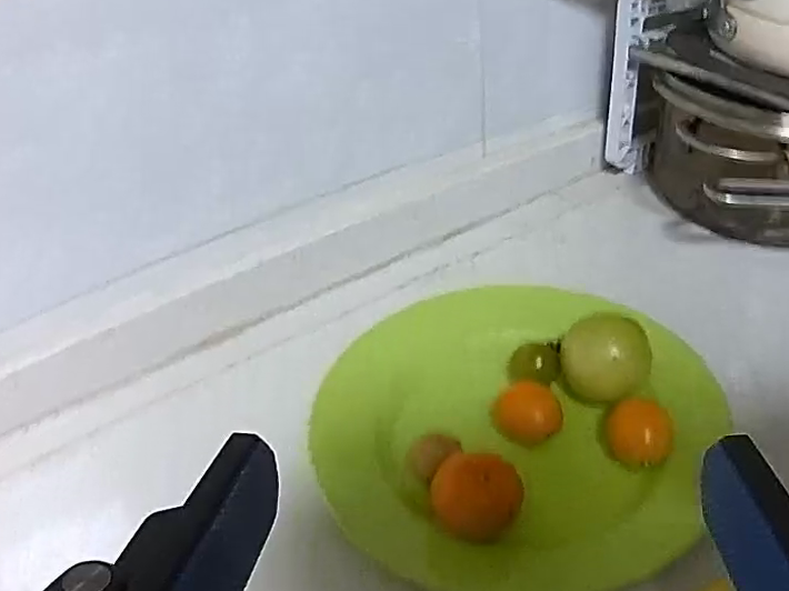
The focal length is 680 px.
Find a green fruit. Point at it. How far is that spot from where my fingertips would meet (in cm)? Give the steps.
Where the fingertips would meet: at (487, 440), depth ≈ 13.1 cm
Green fruit: at (605, 354), depth ≈ 35.5 cm
Forward = object depth - fingertip depth = 35.5 - 13.1 = 22.4 cm
Right of the fingertips ≈ 6.2 cm
Down from the fingertips ≈ 1.4 cm
Total distance = sqrt(forward^2 + right^2 + down^2) = sqrt(22.4^2 + 6.2^2 + 1.4^2) = 23.3 cm
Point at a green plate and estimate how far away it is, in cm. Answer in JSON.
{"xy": [598, 526], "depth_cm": 30.6}
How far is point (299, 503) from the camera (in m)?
0.322
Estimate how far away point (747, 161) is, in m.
0.461
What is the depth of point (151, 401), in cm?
37.6
